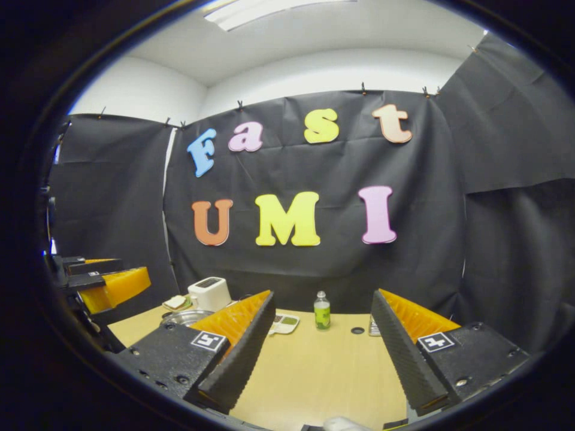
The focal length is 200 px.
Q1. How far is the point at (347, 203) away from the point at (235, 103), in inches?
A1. 51.6 inches

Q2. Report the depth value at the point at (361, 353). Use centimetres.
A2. 45.6 centimetres

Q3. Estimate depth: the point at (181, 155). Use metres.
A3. 1.239 metres

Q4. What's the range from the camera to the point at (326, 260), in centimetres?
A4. 90.4 centimetres

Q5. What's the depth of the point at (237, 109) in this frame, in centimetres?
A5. 115.0 centimetres

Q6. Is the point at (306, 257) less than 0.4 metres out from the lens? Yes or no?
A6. No

